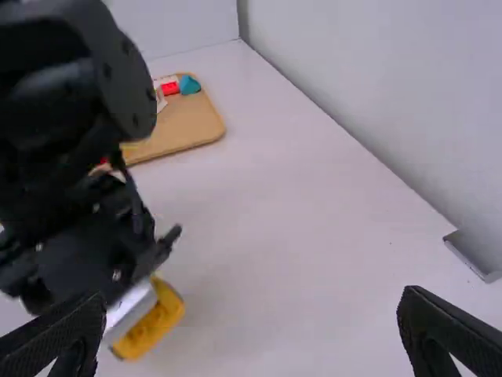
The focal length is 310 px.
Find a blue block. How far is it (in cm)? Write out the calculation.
Pixel: (189, 86)
Edge pixels: (180, 84), (200, 84)
Apparent size = 200 - 180 = 20 px
Physical size ≈ 4.1 cm
Depth = focal length × physical size / apparent size = 310 × 4.1 / 20 = 63.5 cm
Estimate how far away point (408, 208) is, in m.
0.404
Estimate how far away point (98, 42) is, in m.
0.137
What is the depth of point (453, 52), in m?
0.336
